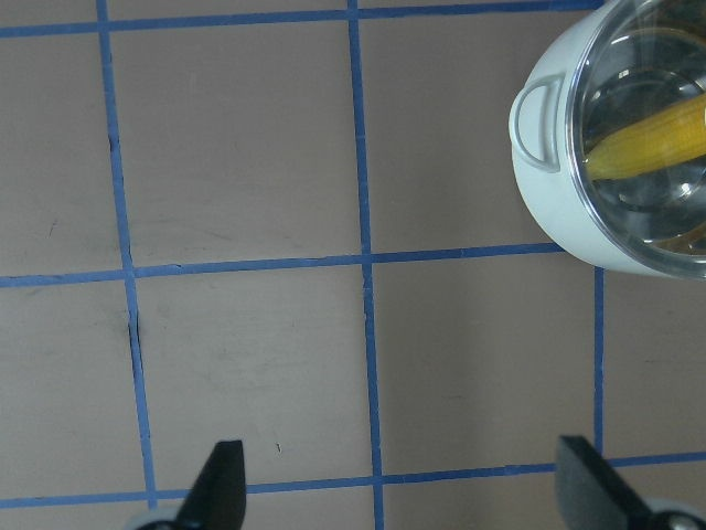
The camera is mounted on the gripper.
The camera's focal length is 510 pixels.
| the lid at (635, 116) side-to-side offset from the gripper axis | right 24.8 centimeters |
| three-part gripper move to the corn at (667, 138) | right 25.1 centimeters, then up 13.7 centimeters, then forward 28.5 centimeters |
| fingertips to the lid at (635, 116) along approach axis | 33.0 centimeters |
